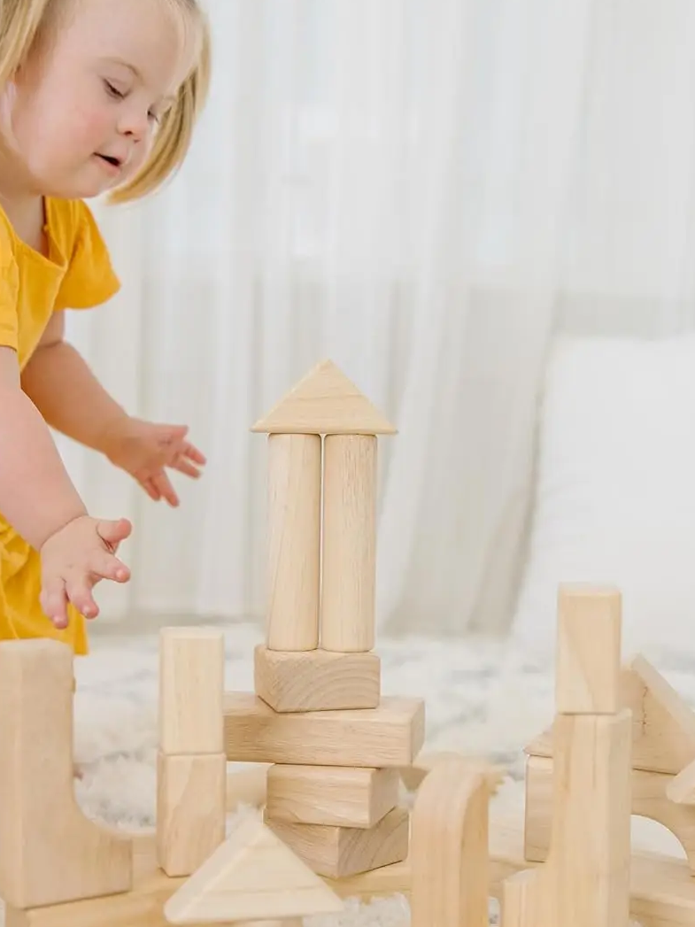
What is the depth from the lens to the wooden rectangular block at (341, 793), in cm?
72.2
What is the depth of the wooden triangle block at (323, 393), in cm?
70.4
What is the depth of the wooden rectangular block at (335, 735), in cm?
71.7
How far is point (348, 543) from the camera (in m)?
0.713
